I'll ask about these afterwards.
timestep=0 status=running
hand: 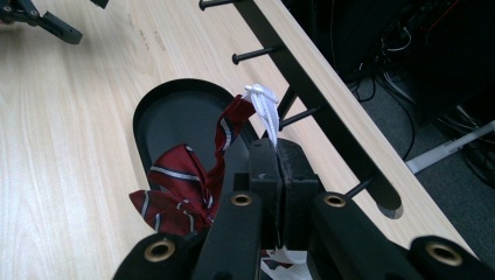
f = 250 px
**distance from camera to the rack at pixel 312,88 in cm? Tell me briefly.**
Somewhere near 19.9 cm.

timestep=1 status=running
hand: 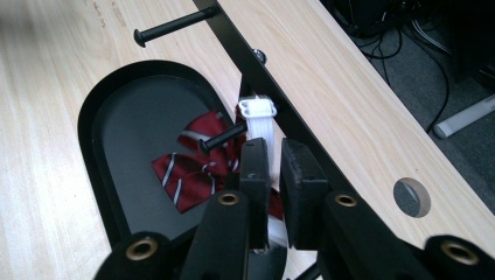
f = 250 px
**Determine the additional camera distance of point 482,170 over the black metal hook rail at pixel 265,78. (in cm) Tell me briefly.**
Just about 102.4 cm.

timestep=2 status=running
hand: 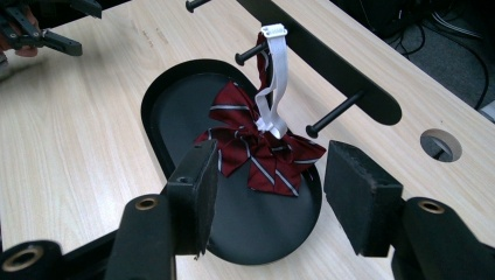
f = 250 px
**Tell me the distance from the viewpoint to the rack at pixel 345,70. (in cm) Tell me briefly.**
The depth is 14.9 cm.

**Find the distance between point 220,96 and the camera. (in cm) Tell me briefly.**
It's roughly 26.8 cm from the lens.

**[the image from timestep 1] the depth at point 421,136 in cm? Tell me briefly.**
Looks like 35.1 cm.

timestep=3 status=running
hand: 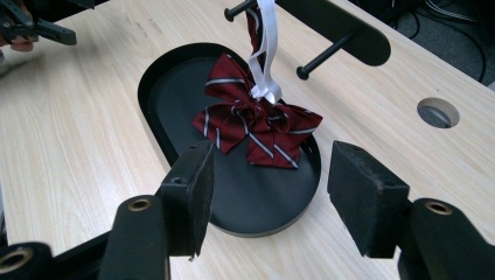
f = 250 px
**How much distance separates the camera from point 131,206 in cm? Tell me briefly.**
Close to 6.7 cm.

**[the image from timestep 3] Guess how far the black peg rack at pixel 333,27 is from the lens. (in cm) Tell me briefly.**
That's 15.6 cm.

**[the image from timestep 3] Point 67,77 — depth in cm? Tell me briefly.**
Depth: 41.5 cm.

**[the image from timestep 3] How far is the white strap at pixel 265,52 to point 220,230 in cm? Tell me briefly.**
Best guess: 18.7 cm.

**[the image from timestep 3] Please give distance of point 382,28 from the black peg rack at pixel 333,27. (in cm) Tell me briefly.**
About 33.1 cm.

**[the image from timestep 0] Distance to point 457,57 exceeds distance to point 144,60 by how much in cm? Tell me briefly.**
81.1 cm, approximately.

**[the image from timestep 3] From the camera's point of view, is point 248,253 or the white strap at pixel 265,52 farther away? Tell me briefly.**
Point 248,253 is further.

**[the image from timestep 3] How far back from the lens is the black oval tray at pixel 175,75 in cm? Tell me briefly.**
I'd estimate 39.2 cm.

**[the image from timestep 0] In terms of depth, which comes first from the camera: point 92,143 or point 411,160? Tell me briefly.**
It looks like point 92,143 is nearer.

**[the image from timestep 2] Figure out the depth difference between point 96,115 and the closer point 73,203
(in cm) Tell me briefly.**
Depth difference is 6.6 cm.

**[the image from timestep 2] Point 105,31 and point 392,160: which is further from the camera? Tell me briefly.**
Point 105,31, I'd say.

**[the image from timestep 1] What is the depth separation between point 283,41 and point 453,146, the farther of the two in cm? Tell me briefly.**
Point 453,146 is farther by 78.7 cm.

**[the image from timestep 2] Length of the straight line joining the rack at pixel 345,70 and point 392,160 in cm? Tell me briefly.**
It comes to 22.3 cm.

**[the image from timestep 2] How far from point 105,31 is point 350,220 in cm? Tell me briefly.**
They're about 55.0 cm apart.

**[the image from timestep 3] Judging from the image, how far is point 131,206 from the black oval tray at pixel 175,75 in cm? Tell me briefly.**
It comes to 35.5 cm.

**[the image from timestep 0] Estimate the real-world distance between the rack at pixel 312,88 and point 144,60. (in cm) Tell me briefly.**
Estimated: 32.6 cm.

